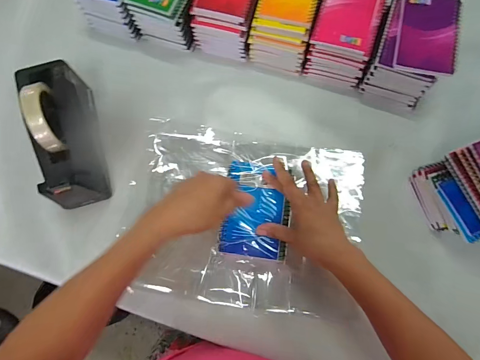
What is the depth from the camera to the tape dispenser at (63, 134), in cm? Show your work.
Opposite edges: (47, 62), (79, 207)
True size parallel to the image plane ~ 21.6 cm
Size in the image = sqrt((79 - 47)**2 + (207 - 62)**2) = 148 px
Focal length ~ 320 px
Depth = focal length * true size / size in the image = 320 * 21.6 / 148 = 46.7 cm
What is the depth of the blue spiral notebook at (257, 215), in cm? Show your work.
Opposite edges: (254, 163), (254, 257)
True size parallel to the image plane ~ 13.3 cm
Size in the image = 257 - 163 = 94 px
Depth = focal length * true size / size in the image = 320 * 13.3 / 94 = 45.3 cm
